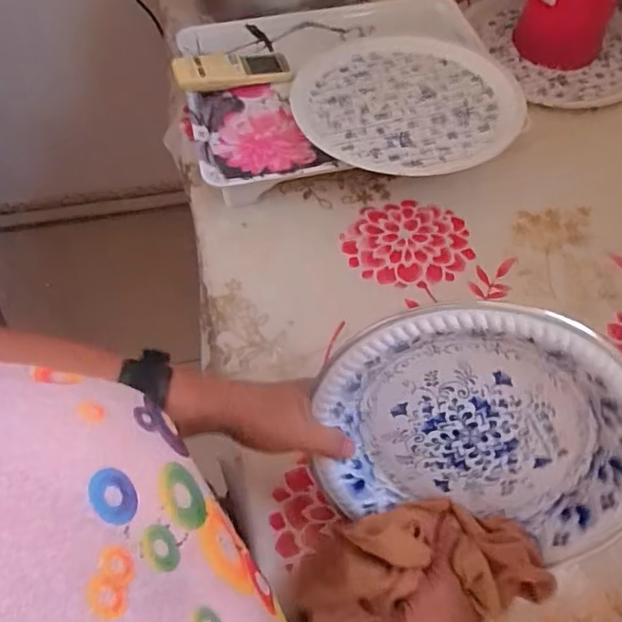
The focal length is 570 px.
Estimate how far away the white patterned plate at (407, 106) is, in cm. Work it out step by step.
Edges: (289, 103), (526, 103)
Physical span: about 31.2 cm
Span in pixels = 526 - 289 = 237 px
Distance from the camera = focal length * physical span / span in pixels = 570 * 31.2 / 237 = 75.0 cm
